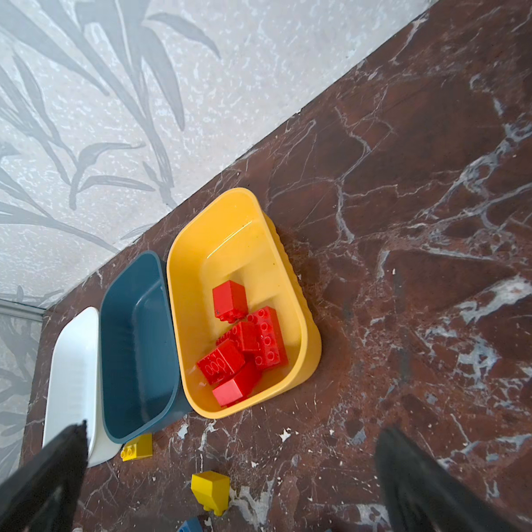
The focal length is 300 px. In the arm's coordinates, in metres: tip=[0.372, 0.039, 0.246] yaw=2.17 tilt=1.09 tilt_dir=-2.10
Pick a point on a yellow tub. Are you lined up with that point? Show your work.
Yellow tub: at (227, 246)
Spot straight below the gripper: (399, 429)
Error right in the picture ≈ -0.178 m
Error up in the picture ≈ 0.232 m
Picture right, in the arm's axes = (cos(yaw), sin(yaw)) = (cos(2.17), sin(2.17)) = (-0.564, 0.826)
Picture up, in the arm's axes = (-sin(yaw), cos(yaw)) = (-0.826, -0.564)
Move = error right * picture right + error up * picture up = -0.178 * (-0.564, 0.826) + 0.232 * (-0.826, -0.564) = (-0.091, -0.278) m
Target = tip + move = (0.372, 0.039) + (-0.091, -0.278) = (0.281, -0.239) m
Length of the move = sqrt((-0.091)^2 + (-0.278)^2) = 0.293 m
Lined up (within 0.02 m)? 0.293 >= 0.02, so no
